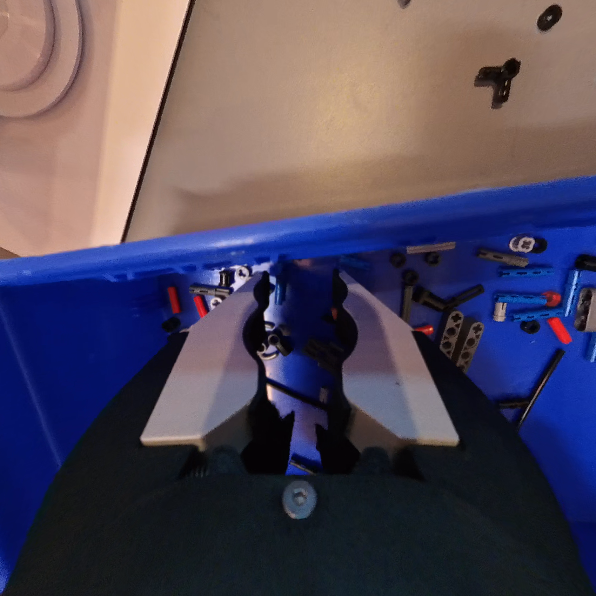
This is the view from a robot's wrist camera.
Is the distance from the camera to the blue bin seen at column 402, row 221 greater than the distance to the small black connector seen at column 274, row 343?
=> no
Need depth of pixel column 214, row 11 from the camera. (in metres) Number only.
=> 0.139
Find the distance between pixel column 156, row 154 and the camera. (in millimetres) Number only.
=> 156
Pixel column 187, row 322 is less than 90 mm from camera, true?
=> no
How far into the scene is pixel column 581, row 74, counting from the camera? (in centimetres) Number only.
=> 12.8
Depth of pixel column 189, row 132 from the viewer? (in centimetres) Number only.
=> 15.2
